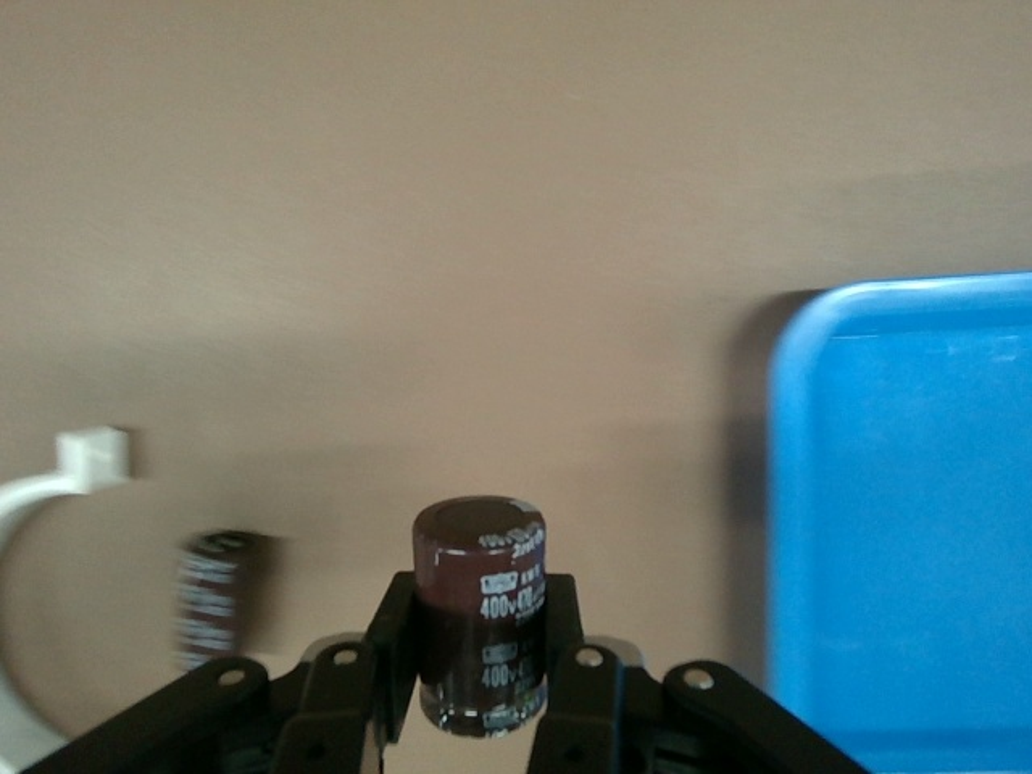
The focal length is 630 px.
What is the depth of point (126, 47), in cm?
26.5
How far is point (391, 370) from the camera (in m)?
0.282
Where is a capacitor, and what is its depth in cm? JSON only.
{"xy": [479, 613], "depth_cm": 13.0}
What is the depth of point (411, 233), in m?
0.272
